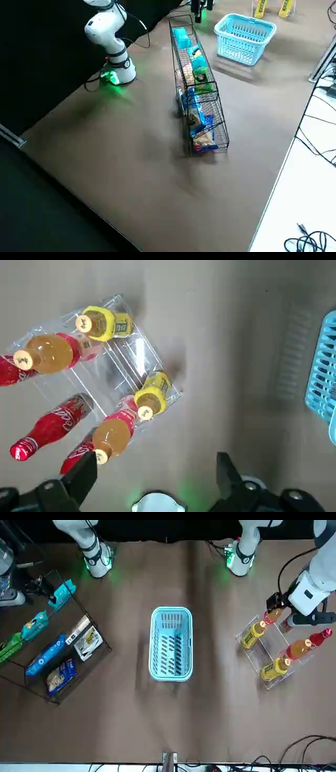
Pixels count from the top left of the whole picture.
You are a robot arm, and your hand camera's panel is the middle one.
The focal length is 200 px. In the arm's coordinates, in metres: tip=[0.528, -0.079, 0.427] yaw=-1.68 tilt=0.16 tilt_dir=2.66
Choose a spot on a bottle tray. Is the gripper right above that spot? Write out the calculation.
Bottle tray: at (134, 354)
Spot straight below the gripper: (177, 364)
Offset right in the image ≈ -0.123 m
Offset up in the image ≈ 0.027 m
Image right, in the arm's axes = (cos(yaw), sin(yaw)) = (cos(-1.68), sin(-1.68)) = (-0.109, -0.994)
Image up, in the arm's axes = (-sin(yaw), cos(yaw)) = (0.994, -0.109)
Move = offset right × image right + offset up × image up = -0.123 × (-0.109, -0.994) + 0.027 × (0.994, -0.109) = (0.040, 0.119) m
Goal = tip + move = (0.528, -0.079) + (0.040, 0.119) = (0.568, 0.040) m
Length of the move = √(0.040² + 0.119²) = 0.126 m
Lined up (within 0.02 m)? 0.126 ≥ 0.02, so no
